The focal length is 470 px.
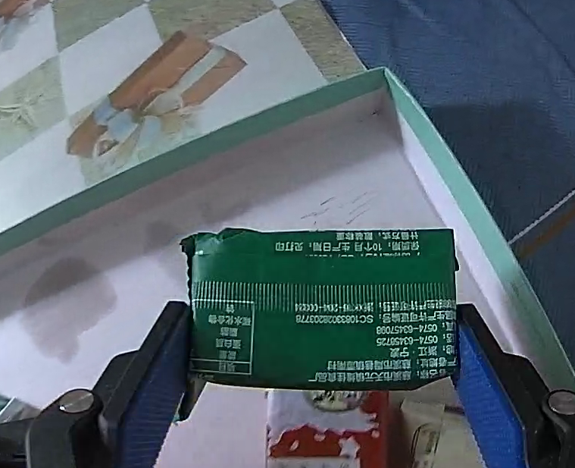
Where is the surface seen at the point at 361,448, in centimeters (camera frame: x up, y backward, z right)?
(-7.1, -14.0, 2.3)

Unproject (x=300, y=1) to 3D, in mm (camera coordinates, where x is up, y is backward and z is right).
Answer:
(129, -237, 6)

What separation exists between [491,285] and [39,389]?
0.20 meters

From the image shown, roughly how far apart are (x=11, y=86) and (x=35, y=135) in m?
0.06

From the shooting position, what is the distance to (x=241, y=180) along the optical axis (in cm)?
20.5

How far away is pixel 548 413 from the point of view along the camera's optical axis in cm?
7.0

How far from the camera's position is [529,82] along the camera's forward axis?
0.669ft

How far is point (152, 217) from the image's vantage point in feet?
0.68

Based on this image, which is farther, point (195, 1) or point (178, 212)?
point (195, 1)

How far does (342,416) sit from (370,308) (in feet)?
0.17

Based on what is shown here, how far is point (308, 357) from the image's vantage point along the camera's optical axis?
0.11 metres

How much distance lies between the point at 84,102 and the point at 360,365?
0.21 metres

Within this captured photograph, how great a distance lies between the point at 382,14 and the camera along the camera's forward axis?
0.23 meters

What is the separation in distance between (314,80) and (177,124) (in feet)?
0.24

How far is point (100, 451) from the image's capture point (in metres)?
0.07

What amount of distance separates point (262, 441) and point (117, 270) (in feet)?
0.32

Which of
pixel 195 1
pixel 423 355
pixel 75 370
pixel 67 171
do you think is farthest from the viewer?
pixel 195 1

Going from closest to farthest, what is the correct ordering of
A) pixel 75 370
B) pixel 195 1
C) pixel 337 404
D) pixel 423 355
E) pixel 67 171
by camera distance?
pixel 423 355, pixel 337 404, pixel 75 370, pixel 67 171, pixel 195 1

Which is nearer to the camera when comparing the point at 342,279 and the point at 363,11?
the point at 342,279

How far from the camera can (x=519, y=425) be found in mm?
70

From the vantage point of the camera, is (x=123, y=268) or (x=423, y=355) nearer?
(x=423, y=355)

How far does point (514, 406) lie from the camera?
0.07 meters

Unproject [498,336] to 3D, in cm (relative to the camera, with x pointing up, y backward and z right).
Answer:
(-4.2, -16.9, 8.3)
